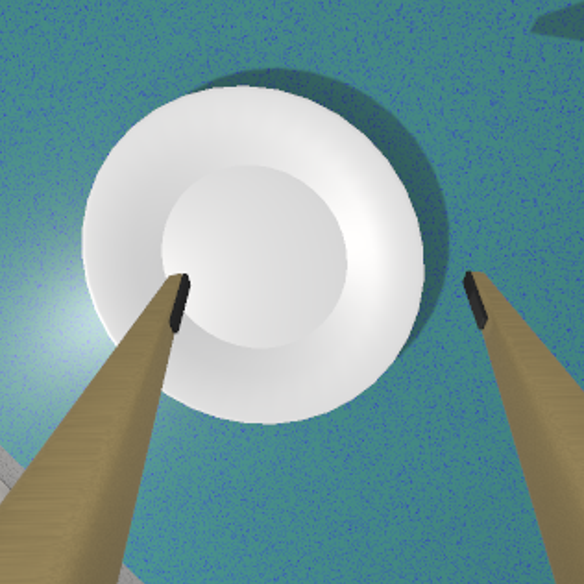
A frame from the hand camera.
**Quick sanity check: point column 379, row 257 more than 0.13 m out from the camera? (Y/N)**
Y

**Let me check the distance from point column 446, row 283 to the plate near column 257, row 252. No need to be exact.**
0.13 m

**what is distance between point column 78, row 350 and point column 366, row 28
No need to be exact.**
0.32 m

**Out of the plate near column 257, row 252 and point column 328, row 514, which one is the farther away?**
point column 328, row 514

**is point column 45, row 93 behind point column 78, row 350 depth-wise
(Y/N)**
N

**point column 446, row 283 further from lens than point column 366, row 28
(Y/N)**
Y

